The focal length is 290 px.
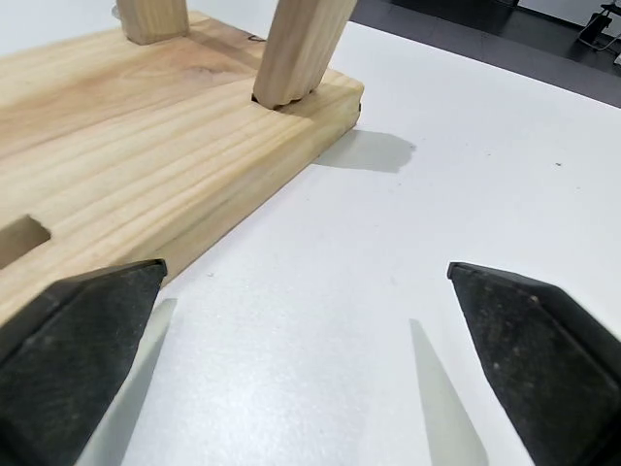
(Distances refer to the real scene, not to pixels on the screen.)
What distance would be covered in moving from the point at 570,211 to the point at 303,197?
15.7 cm

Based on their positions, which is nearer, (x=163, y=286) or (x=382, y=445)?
(x=382, y=445)

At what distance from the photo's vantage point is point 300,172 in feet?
0.517

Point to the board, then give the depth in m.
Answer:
(147, 147), 0.113 m

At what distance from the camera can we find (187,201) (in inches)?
4.00

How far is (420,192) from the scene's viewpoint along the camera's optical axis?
0.163 meters

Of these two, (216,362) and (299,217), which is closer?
(216,362)

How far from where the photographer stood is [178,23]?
0.555 ft

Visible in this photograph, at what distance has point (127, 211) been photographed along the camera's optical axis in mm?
96

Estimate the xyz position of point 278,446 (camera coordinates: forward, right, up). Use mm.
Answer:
(84, -9, -56)

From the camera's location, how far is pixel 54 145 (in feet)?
0.349

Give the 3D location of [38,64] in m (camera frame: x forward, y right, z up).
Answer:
(0.136, -0.128, 0.088)

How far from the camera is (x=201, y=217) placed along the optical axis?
0.354 ft

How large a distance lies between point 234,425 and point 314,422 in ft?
0.077

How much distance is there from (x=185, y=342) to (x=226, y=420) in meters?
0.028

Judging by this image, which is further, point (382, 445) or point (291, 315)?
point (291, 315)

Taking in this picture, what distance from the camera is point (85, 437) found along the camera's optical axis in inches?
2.45

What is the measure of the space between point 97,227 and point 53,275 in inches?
0.71
